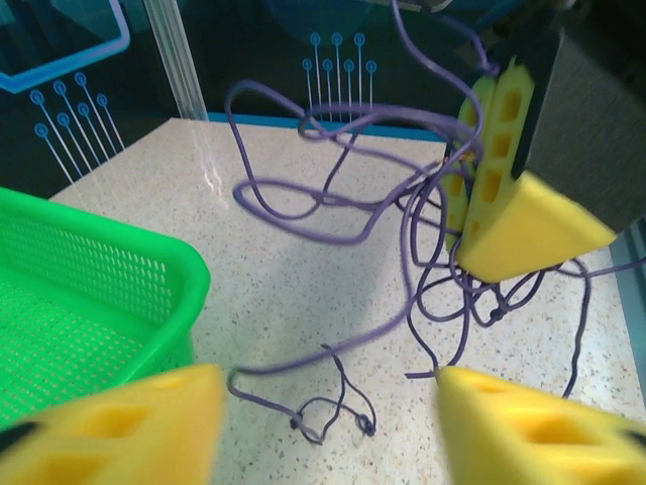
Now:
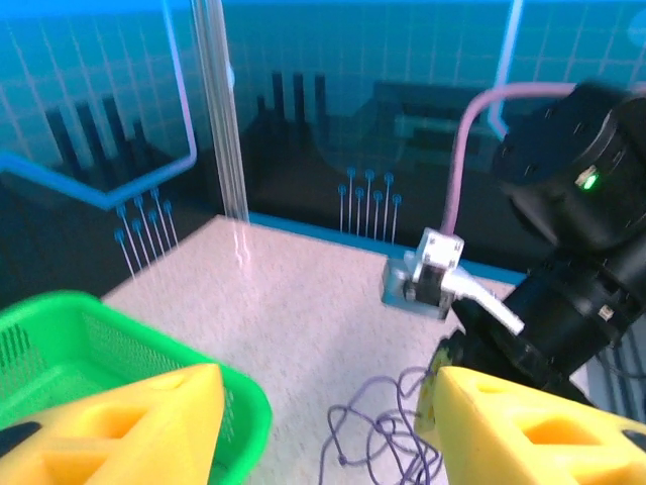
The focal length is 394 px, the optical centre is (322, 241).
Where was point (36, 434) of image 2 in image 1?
on the gripper
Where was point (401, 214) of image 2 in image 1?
[377, 85]
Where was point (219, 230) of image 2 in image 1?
[172, 130]
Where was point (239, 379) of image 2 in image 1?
[170, 244]
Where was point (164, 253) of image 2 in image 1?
[107, 157]
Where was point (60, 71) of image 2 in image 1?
out of view
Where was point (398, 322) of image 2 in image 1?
[379, 196]
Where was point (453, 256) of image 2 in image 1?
moved
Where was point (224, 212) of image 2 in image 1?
[179, 115]
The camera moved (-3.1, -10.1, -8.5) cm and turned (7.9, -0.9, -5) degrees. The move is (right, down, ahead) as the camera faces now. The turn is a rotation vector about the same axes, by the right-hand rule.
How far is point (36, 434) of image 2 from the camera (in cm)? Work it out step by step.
Same point in image 1: it moves with the camera, so can't triangulate
Estimated depth ~ 6.2 cm
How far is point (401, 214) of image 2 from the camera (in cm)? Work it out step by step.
Same point in image 1: (377, 85)
Lens distortion: small
With the camera's turn undone = (377, 85) rotated by (-7.9, 0.9, 5) degrees = (391, 150)
Parallax in y = 150 - 214 = -64 px
Pixels from centre = 150 - 241 = -91 px
Depth = (focal length * move down - pixels from centre * move ahead) / parallax = (394 * (-10.1) - (-91) * (-8.5)) / (-64) = (-3979.4 - 773.5) / (-64) = -4752.9 / (-64) = 74.3 cm
